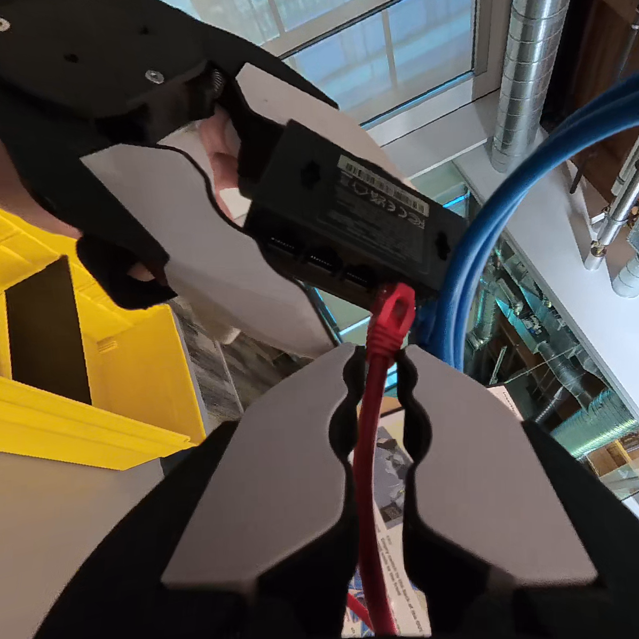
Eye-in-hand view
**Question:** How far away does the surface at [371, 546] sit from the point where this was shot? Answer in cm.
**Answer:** 10.7

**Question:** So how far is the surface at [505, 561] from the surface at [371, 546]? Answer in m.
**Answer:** 0.056

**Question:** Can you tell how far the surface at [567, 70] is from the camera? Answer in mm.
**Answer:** 3262

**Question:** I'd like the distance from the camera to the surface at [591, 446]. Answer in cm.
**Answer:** 428.3

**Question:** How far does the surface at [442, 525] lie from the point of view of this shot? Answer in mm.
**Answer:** 65

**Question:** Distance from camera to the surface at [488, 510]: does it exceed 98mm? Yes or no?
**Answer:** no

